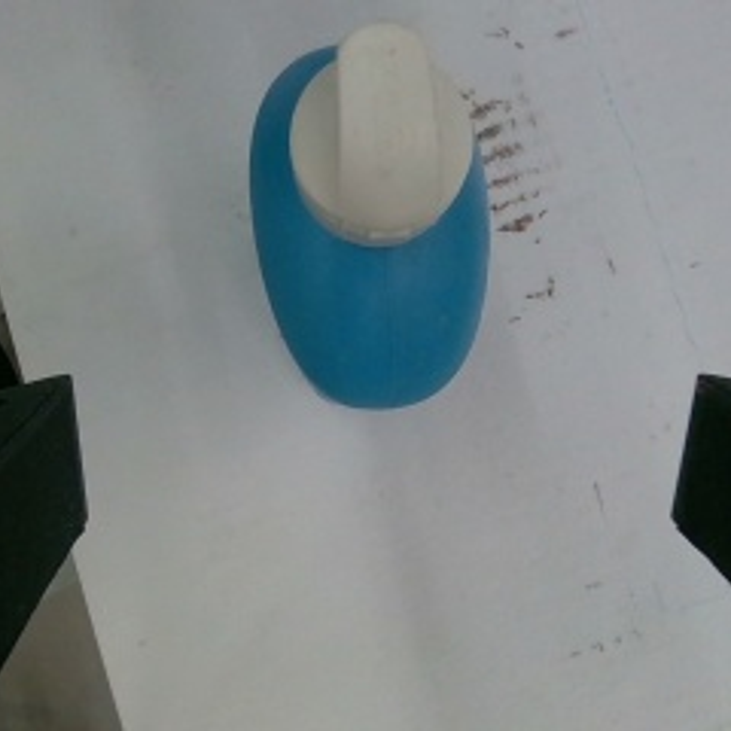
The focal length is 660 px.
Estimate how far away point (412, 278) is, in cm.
13.5
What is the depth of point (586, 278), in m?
0.306
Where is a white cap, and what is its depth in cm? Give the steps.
Pixel: (382, 132)
Edge pixels: (312, 208), (443, 77)
Span in pixels = sqrt((443 - 312)^2 + (208 - 77)^2) = 185 px
True span ≈ 3.1 cm
Depth = focal length * true span / span in pixels = 660 * 3.1 / 185 = 11.1 cm
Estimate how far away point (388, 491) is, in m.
0.302
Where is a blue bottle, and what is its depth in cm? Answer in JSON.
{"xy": [367, 187], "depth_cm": 11.3}
